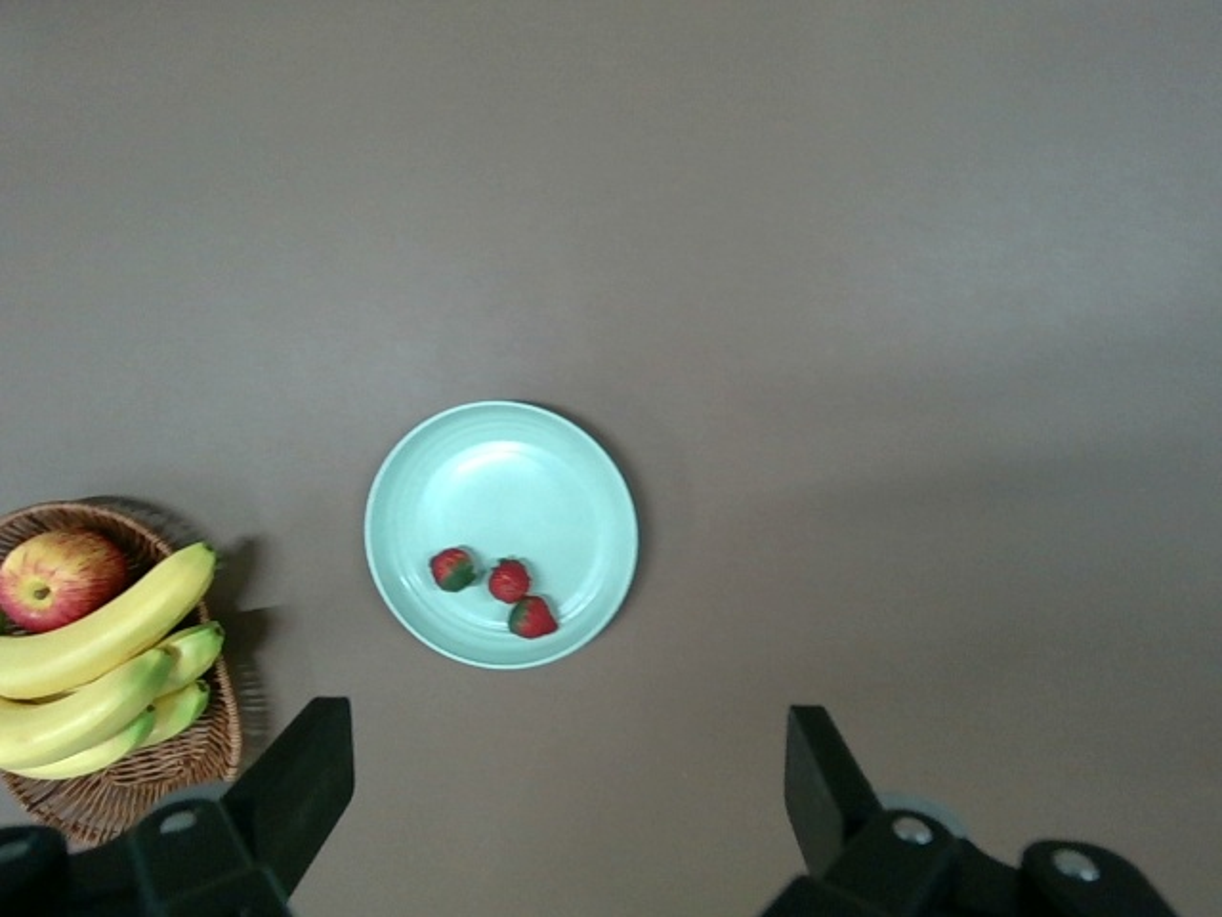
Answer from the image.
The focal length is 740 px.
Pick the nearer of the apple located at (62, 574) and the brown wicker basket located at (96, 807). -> the apple
